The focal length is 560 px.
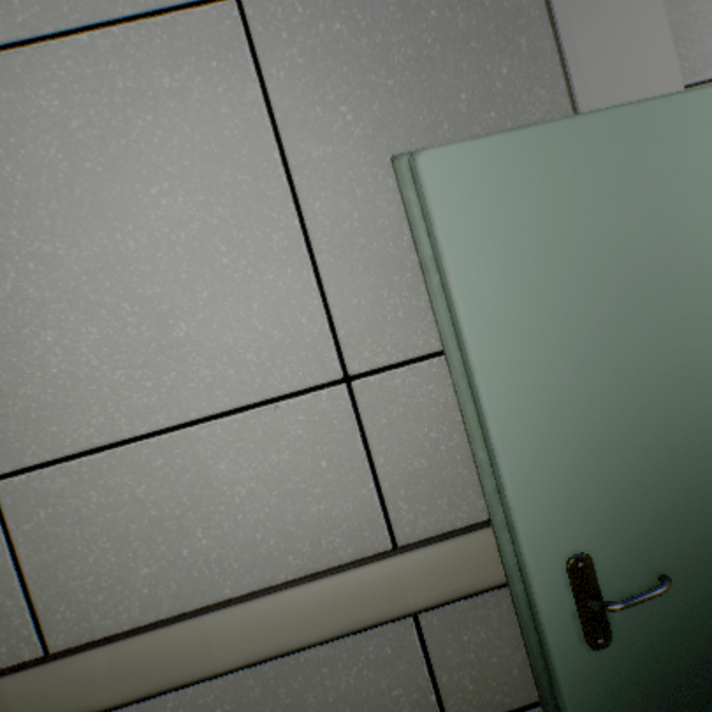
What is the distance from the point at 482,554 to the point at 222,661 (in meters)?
0.71

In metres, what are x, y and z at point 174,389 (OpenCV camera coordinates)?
(-0.45, 0.09, 1.49)

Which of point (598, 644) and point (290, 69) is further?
point (290, 69)

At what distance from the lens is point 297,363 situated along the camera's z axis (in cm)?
148

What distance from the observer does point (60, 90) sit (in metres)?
1.48

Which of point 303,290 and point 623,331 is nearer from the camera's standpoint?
point 623,331

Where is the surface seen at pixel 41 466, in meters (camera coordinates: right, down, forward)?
(-0.78, 0.28, 1.50)

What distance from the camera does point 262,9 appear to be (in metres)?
1.47

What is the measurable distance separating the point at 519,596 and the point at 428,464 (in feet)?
1.28

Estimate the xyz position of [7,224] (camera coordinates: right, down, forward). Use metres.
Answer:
(-0.84, -0.32, 1.49)

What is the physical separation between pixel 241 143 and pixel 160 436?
77 centimetres

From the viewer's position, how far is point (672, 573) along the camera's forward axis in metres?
1.25

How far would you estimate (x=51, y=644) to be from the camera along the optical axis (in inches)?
59.4

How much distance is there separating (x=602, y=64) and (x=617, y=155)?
0.34 m

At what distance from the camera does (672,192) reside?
4.13 feet

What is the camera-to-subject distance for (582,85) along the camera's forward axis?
4.66 feet

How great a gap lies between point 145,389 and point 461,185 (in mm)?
928

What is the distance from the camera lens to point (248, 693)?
1.50m

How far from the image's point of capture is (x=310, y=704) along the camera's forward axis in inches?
58.9

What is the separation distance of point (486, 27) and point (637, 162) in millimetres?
549

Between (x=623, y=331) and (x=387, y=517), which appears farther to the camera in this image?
(x=387, y=517)
